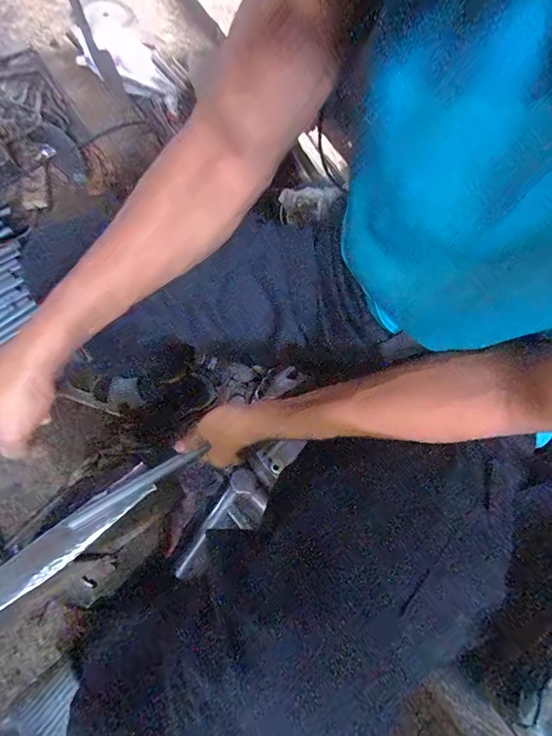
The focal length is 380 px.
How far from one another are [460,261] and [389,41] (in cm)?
15.2

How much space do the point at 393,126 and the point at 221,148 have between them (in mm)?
130

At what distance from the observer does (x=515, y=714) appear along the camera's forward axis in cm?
41.5

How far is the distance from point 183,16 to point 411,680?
1991 millimetres

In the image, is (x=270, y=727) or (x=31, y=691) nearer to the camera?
(x=270, y=727)

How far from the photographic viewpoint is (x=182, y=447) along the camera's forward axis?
0.453 meters

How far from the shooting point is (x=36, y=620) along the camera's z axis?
67.7 centimetres

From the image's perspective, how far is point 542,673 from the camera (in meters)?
0.434

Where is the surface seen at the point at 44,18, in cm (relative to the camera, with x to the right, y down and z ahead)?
(-84.1, -127.3, 136.9)

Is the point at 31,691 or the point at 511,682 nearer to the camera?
the point at 511,682

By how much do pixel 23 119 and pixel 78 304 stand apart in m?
1.192

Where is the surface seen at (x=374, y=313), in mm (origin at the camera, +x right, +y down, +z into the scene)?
(100, -55, 382)

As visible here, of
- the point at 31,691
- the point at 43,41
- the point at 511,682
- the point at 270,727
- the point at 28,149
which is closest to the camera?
the point at 511,682

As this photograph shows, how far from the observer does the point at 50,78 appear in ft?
3.832

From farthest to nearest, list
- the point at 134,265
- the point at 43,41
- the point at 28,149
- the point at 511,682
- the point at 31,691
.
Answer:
the point at 43,41, the point at 28,149, the point at 31,691, the point at 511,682, the point at 134,265

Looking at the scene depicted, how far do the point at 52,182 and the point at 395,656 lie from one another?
50.49 inches

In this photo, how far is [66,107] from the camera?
1115 millimetres

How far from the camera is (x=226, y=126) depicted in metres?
0.286

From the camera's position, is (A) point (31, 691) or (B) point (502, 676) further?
(A) point (31, 691)

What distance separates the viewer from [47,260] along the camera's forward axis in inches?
37.00

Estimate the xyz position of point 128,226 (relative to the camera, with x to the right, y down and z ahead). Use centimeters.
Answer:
(-12.0, -11.5, 30.7)

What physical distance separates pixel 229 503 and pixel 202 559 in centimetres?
11.4

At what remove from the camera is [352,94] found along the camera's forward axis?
0.269 metres
